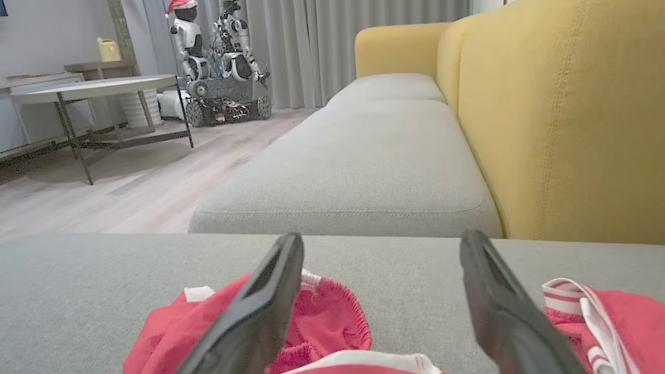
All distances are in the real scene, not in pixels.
direct distance pixel (x=73, y=46)–pixel (x=652, y=212) ... 364.2 centimeters
direct distance pixel (x=339, y=49)–pixel (x=632, y=349) ... 373.8 centimeters
direct distance pixel (x=381, y=203)–pixel (x=315, y=45) ... 336.1 centimeters
pixel (x=381, y=203) z distance from camera ... 65.1 centimeters
camera depth of pixel (x=339, y=49) ... 369.7 centimeters
